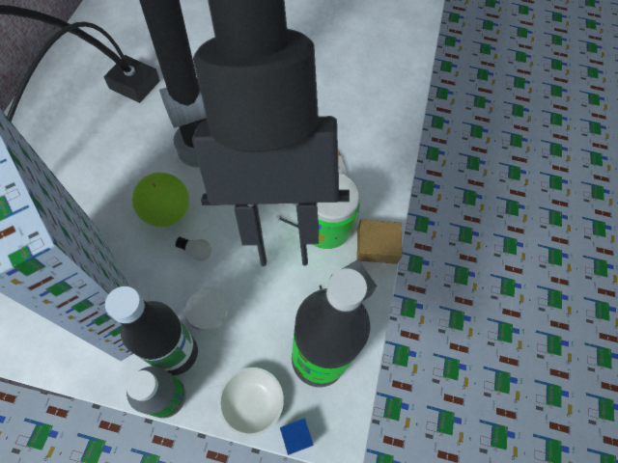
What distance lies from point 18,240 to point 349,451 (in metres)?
0.449

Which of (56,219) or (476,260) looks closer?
(56,219)

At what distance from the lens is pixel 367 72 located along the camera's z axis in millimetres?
862

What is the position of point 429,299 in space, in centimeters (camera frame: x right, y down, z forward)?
(39.7, 22.5, 150.9)

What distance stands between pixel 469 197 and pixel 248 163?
151.6 cm

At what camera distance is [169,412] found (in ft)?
1.823

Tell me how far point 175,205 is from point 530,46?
2004 mm

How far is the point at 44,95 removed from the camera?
0.798m

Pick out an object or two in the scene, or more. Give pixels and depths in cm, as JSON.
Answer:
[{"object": "bottle", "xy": [330, 329], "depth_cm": 41.1}, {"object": "bulb", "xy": [195, 248], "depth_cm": 65.5}]

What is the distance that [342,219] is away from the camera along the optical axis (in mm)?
617

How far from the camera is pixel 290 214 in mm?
722

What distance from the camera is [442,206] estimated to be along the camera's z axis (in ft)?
5.469

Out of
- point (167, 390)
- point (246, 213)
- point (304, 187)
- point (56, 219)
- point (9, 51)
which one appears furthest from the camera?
point (9, 51)

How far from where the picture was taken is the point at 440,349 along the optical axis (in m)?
1.439

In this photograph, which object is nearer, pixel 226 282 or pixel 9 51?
pixel 226 282

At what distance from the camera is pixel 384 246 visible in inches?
26.40

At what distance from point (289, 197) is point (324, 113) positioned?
1.693 ft

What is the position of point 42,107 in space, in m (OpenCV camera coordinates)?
(-0.457, -0.213, 0.786)
